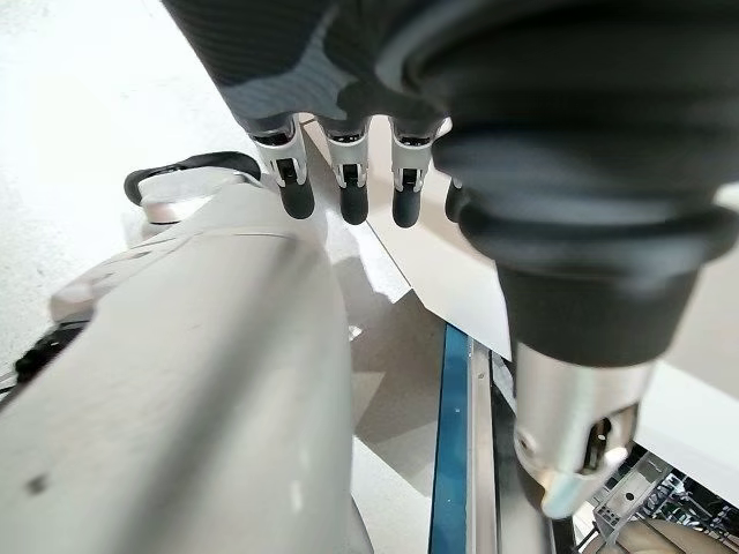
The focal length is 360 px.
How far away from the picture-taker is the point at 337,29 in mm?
63

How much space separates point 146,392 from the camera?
86mm

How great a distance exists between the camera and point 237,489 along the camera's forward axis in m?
0.081

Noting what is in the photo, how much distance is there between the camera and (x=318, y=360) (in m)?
0.128

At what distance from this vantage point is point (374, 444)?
835 millimetres

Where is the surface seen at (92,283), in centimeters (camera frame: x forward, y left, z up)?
(15.8, 12.4, 0.6)

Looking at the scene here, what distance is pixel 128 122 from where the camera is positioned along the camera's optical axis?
0.520 metres

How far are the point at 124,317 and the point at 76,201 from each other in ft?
1.920

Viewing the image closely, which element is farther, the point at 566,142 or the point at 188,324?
the point at 188,324

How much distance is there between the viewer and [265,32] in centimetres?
6.6

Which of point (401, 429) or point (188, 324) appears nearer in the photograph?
point (188, 324)

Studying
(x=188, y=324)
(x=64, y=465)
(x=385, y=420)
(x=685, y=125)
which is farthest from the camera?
(x=385, y=420)

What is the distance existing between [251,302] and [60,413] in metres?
0.060

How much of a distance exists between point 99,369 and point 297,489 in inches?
2.30

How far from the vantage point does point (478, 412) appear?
515 millimetres

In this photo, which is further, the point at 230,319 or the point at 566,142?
the point at 230,319

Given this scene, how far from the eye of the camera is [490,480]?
1.476 ft

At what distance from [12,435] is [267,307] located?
7.1 cm

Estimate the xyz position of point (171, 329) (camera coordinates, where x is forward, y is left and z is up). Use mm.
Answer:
(108, 61, -9)

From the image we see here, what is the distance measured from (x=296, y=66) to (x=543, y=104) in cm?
5.1

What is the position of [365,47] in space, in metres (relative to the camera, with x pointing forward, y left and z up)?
(0.064, 0.002, 0.044)

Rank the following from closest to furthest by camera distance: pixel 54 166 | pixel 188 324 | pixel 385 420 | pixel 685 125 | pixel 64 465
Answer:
pixel 685 125, pixel 64 465, pixel 188 324, pixel 54 166, pixel 385 420

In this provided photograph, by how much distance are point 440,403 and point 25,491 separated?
1.695ft
